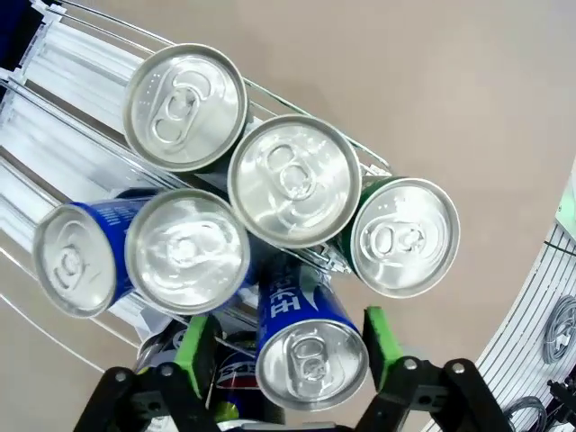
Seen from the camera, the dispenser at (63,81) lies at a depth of 23 cm.
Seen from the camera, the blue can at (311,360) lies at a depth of 13 cm.
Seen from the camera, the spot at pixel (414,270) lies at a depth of 13 cm.
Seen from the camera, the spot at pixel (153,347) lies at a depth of 19 cm.
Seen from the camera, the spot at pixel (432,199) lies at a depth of 13 cm.
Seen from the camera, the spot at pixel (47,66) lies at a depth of 22 cm.
